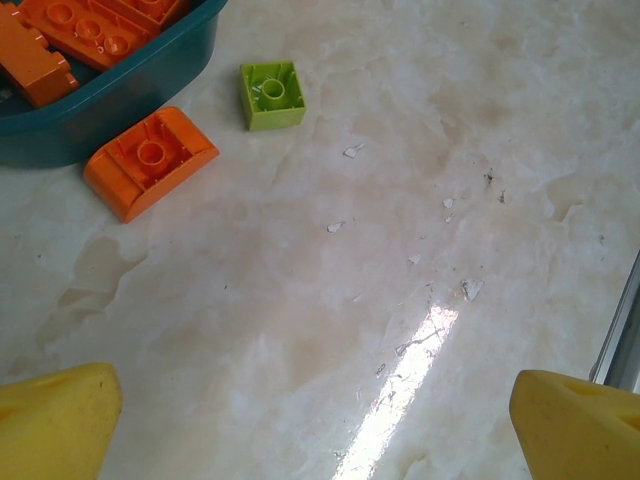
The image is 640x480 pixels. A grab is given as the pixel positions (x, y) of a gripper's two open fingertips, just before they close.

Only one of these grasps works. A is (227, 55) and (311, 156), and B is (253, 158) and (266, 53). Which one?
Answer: B

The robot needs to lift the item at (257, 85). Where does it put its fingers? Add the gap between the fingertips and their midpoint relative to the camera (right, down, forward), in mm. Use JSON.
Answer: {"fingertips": [[258, 167], [277, 47]], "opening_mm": 83, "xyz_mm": [-27, -83, 236]}

